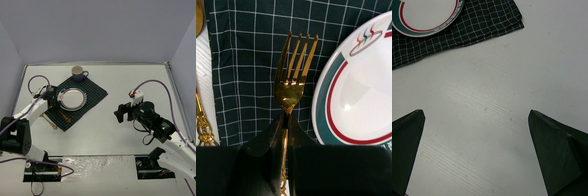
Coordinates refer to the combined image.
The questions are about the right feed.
Looking down the gripper's axis, the fingertips are behind the plate at x=425, y=5 by 37.3 centimeters.
The sideways correction needed to align the end effector with the plate at x=425, y=5 is 13.0 centimeters left.
